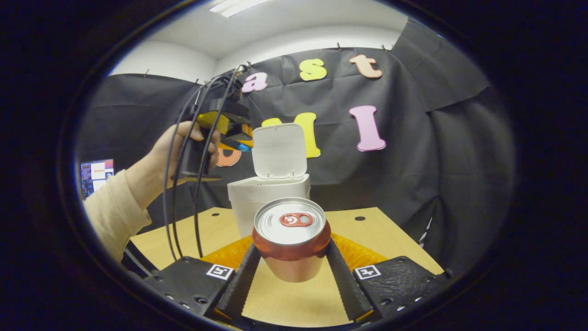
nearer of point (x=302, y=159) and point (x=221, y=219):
point (x=302, y=159)
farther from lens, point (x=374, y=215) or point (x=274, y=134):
point (x=374, y=215)
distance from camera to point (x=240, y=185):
33.0 centimetres
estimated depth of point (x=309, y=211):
11.7 centimetres
